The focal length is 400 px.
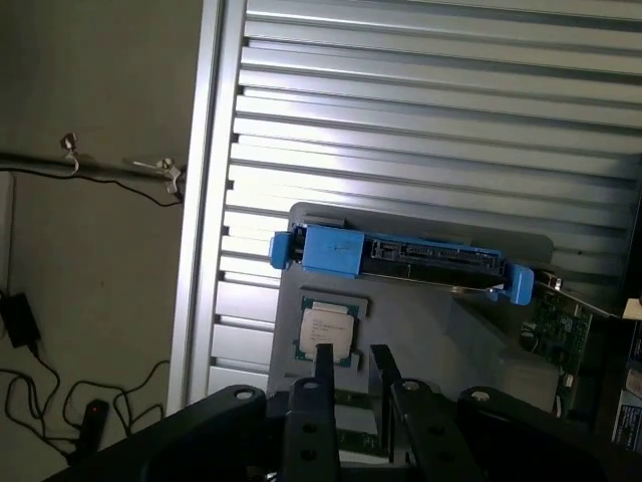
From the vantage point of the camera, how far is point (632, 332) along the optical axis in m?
0.306

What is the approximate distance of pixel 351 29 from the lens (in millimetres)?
320

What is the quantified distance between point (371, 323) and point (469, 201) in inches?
5.14

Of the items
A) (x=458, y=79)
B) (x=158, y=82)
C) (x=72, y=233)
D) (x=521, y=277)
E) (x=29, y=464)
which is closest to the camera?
(x=521, y=277)

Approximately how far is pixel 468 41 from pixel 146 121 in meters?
1.074

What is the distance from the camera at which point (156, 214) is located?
3.902 ft

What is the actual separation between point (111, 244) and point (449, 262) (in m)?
1.255

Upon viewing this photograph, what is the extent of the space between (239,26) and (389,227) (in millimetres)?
209

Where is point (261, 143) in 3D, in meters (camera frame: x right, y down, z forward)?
(-0.050, -0.088, 0.338)

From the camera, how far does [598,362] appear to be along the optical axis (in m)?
0.322

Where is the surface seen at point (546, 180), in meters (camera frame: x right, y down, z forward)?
(0.184, -0.053, 0.319)

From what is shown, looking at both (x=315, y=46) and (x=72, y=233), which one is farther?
(x=72, y=233)

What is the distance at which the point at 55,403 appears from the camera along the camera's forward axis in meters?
1.287

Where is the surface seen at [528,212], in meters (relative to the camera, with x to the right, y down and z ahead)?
(0.171, -0.027, 0.323)

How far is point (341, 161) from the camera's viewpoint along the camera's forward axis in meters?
0.332

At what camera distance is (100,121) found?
1.175 meters

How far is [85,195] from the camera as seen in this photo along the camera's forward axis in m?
1.213

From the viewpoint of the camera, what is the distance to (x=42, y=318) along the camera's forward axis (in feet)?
4.153

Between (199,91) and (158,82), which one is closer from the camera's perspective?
(199,91)

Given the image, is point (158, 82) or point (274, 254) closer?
point (274, 254)

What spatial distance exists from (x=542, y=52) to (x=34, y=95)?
1.406 meters

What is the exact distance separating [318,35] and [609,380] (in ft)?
1.195

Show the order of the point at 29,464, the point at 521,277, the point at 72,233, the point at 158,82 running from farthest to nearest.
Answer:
the point at 29,464
the point at 72,233
the point at 158,82
the point at 521,277
